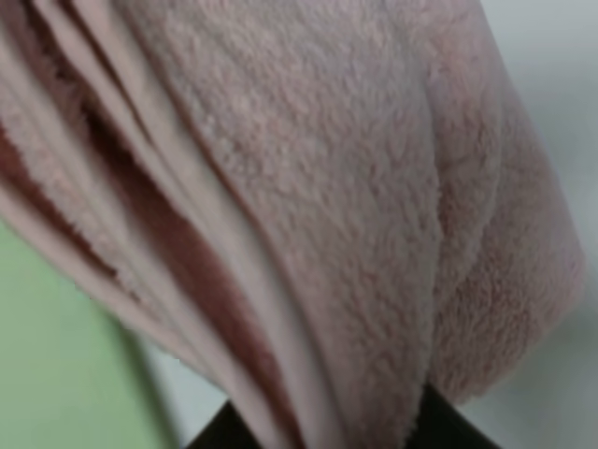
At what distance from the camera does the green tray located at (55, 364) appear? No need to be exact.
About 19cm.
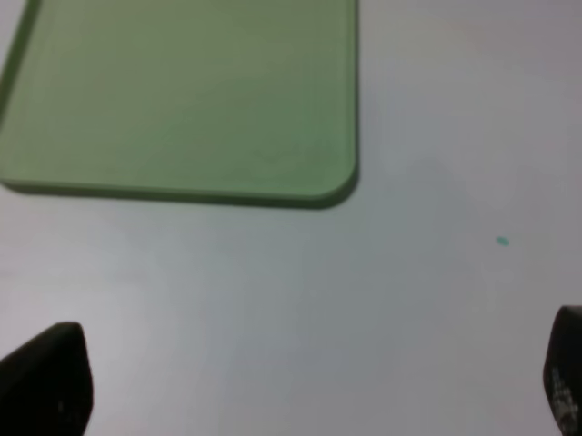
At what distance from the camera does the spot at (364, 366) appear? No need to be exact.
About 32cm.
